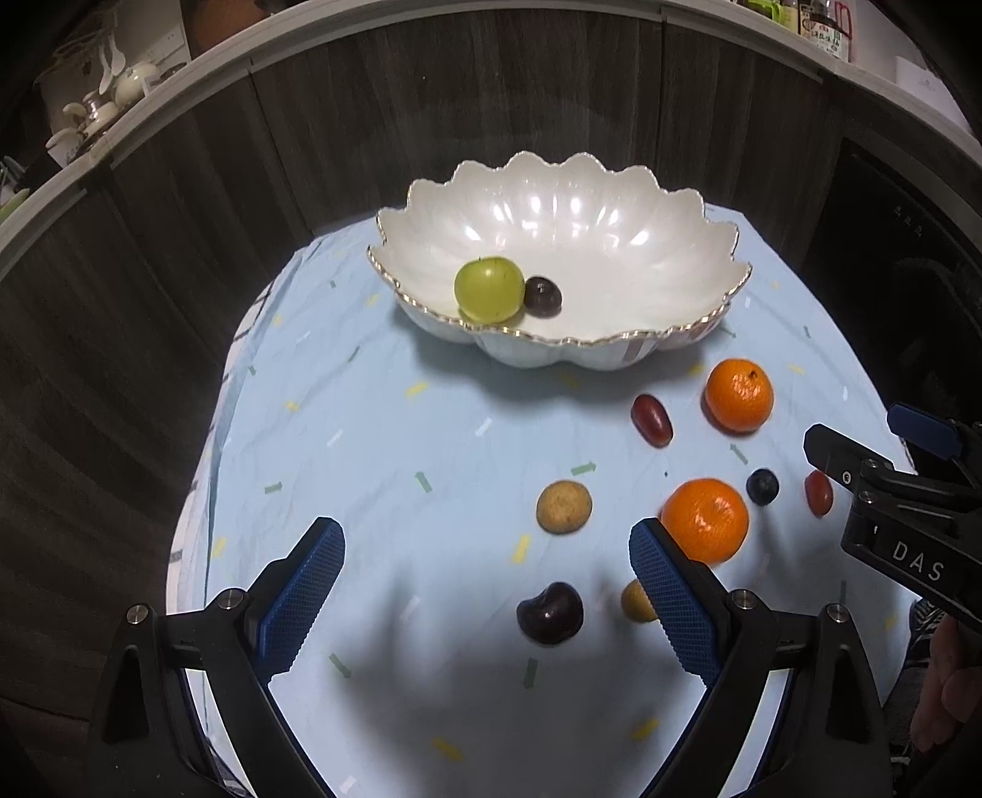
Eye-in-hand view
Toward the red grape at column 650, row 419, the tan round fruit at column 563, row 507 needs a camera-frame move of 5.8cm right, 4.1cm up and 3.0cm forward.
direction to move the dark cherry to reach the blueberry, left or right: right
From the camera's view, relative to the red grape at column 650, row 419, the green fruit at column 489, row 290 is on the left.
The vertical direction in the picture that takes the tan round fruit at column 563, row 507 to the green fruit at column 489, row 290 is up.
